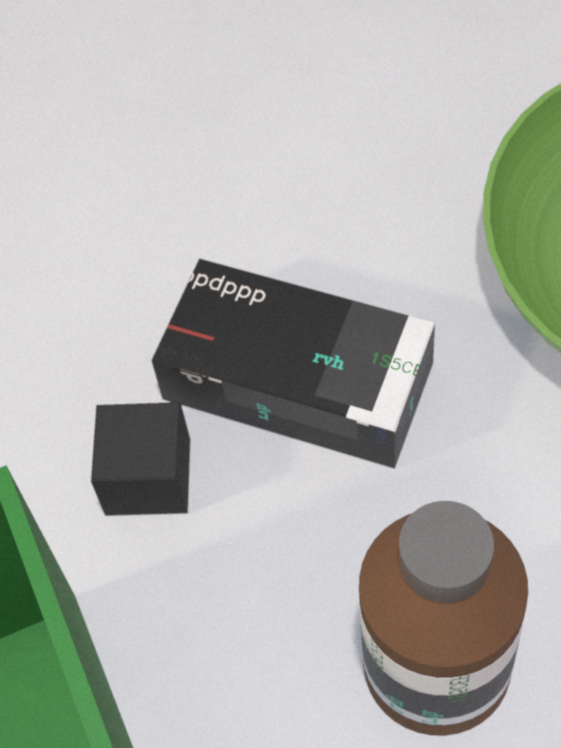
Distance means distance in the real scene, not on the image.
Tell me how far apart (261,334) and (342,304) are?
0.120ft

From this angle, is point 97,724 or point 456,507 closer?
point 97,724

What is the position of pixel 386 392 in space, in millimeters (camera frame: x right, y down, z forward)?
(42, 7, 584)

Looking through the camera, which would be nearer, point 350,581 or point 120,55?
point 350,581

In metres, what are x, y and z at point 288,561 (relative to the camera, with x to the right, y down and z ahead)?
(0.003, 0.076, 0.589)

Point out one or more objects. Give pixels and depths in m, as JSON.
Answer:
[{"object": "cube", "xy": [141, 459], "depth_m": 0.578}, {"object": "bottle", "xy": [440, 618], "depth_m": 0.471}]

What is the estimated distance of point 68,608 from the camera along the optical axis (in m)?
0.500

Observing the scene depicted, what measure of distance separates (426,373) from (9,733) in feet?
0.733

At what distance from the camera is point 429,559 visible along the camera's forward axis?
0.460 meters

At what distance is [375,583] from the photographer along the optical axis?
0.486 m

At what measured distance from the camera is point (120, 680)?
1.867ft

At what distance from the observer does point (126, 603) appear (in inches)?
23.02

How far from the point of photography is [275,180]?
685 mm

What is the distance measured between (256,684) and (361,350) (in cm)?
14.1

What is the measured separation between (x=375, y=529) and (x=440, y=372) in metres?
0.078

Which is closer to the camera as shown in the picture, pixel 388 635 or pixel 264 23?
pixel 388 635

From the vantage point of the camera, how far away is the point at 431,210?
2.199 feet

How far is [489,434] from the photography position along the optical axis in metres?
0.611
